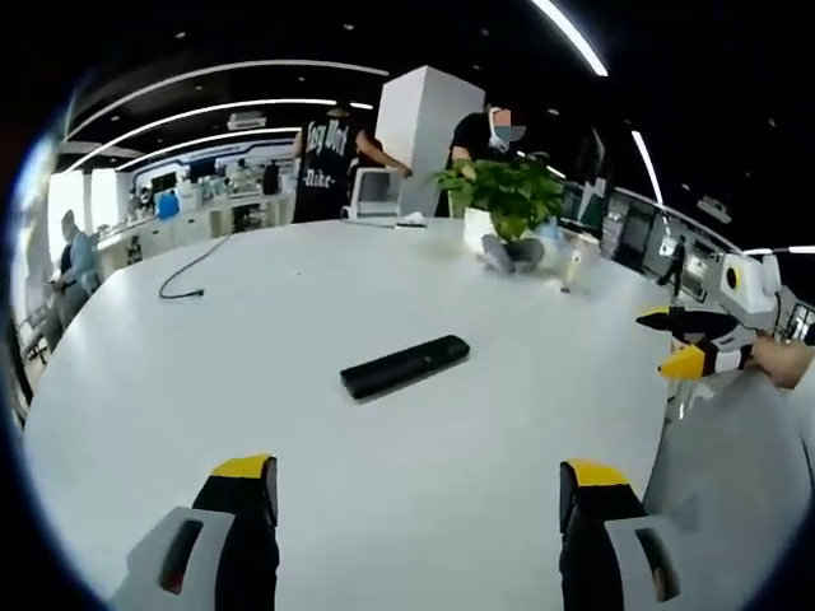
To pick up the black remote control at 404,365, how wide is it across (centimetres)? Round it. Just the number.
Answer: 4
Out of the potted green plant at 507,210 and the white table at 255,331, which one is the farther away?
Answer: potted green plant
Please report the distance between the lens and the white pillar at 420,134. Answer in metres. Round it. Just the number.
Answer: 2.45
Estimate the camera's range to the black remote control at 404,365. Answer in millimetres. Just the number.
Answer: 278
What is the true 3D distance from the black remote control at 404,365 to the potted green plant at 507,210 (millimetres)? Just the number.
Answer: 533
